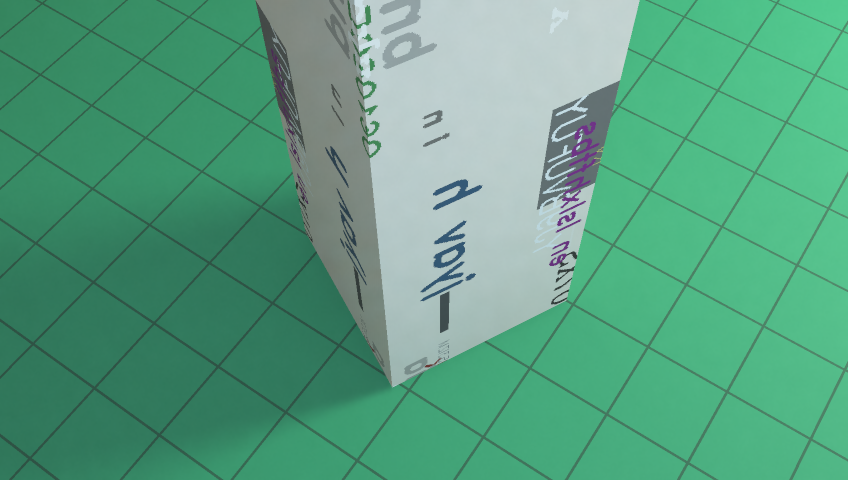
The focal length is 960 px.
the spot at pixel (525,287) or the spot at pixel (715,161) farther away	spot at pixel (715,161)
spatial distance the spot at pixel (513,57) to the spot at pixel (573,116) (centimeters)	3.7
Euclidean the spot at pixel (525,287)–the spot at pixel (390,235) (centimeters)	8.0
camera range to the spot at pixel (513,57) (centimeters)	20.5
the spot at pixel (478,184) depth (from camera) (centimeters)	24.0
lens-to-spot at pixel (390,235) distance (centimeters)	23.8
